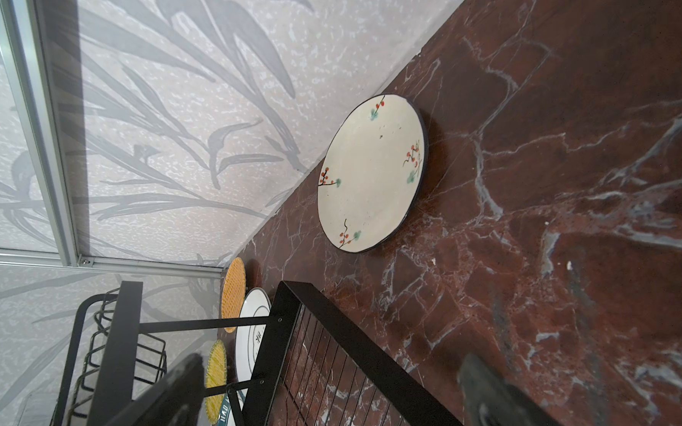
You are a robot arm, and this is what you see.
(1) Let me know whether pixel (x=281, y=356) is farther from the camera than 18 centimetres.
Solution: Yes
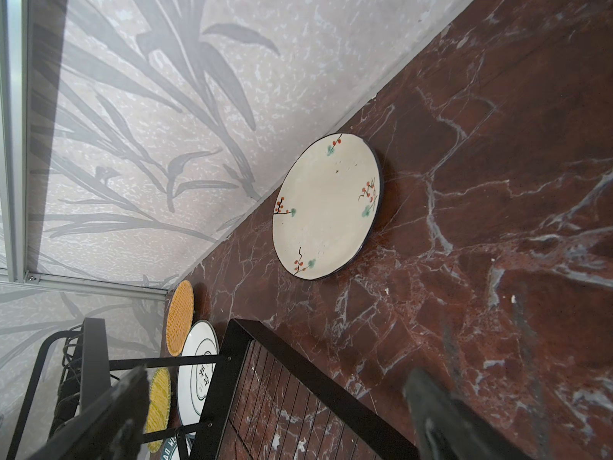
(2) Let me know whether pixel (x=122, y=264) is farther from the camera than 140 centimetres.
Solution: No
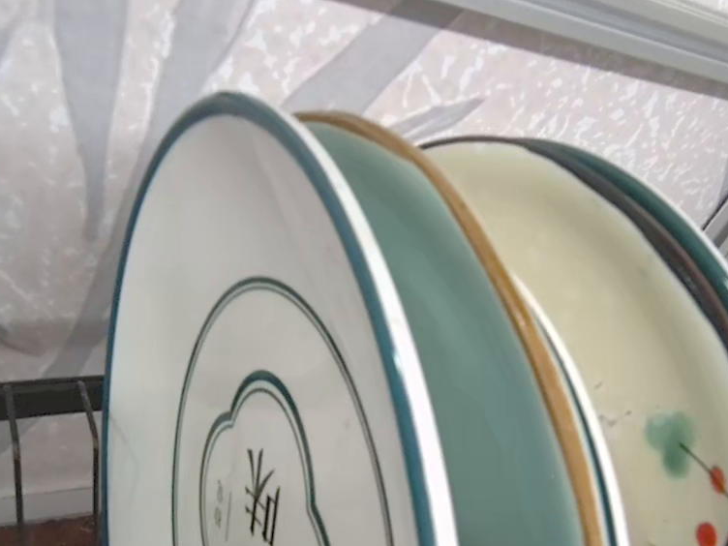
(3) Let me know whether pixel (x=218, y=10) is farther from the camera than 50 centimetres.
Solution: No
